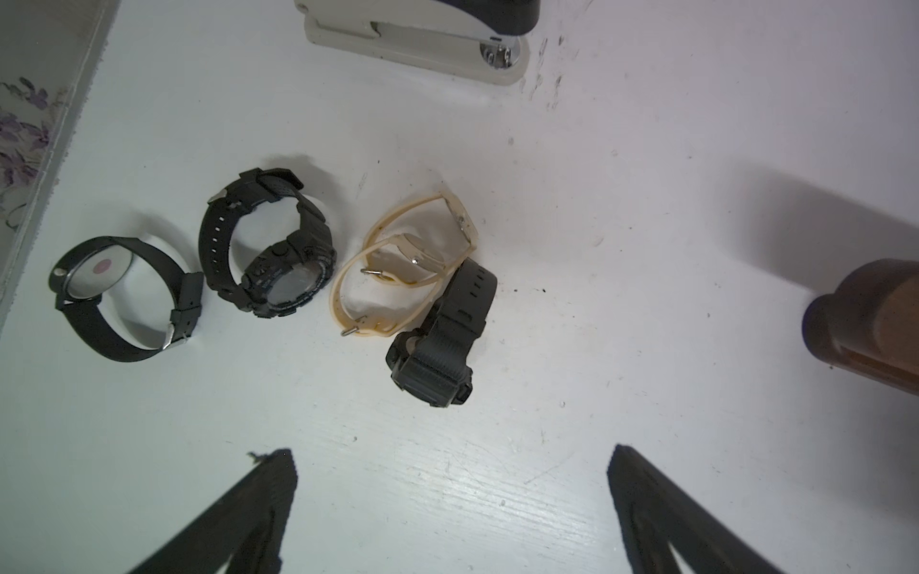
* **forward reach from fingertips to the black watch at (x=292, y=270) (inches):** 3.9
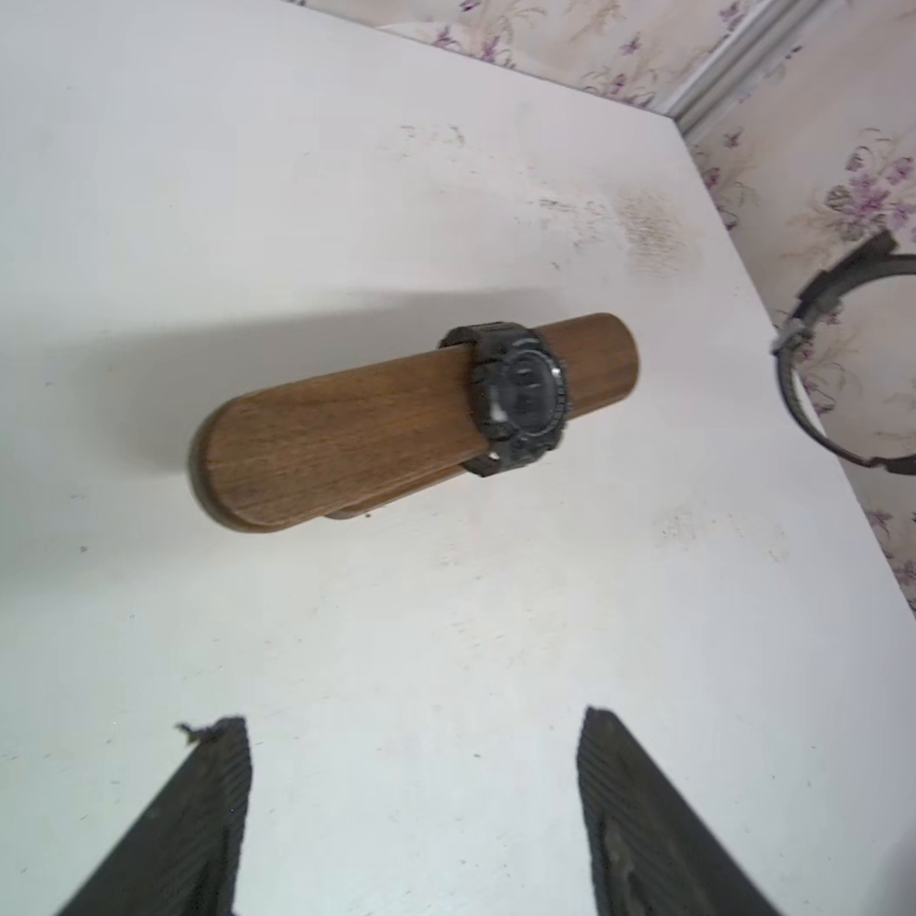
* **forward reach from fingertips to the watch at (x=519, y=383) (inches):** 7.1
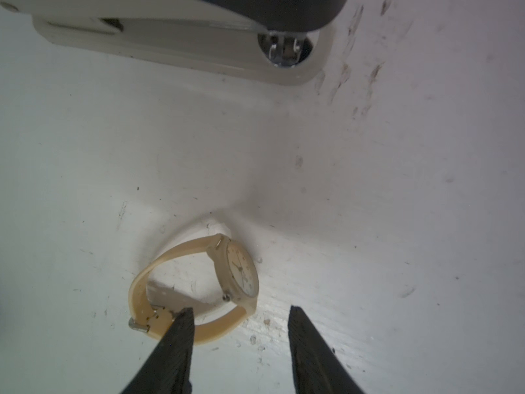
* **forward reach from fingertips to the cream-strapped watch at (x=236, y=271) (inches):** 0.7
